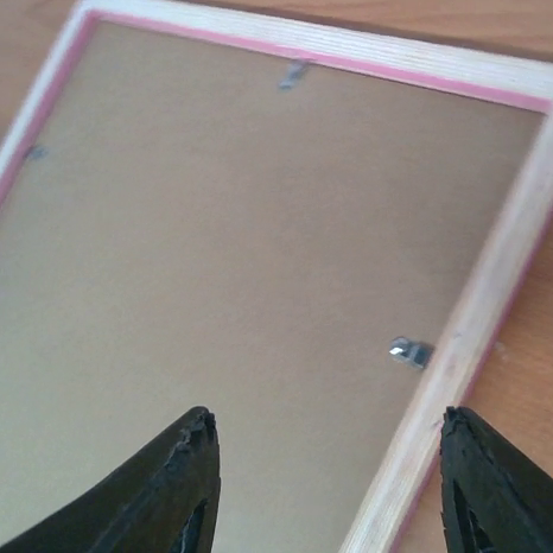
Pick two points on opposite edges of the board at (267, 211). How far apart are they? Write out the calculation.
Real size: about 23.2 cm
Edges: (222, 478), (300, 22)
Size in the image = sqrt((300 - 222)^2 + (478 - 22)^2) = 463 px
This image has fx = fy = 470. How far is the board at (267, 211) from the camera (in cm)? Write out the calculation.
Depth = focal length * real size / size in the image = 470 * 23.2 / 463 = 23.6 cm
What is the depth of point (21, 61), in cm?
36.6
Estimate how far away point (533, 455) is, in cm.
16.6
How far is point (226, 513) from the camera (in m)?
0.206
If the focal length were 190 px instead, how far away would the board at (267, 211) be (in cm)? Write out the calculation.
Depth = focal length * real size / size in the image = 190 * 23.2 / 463 = 9.5 cm
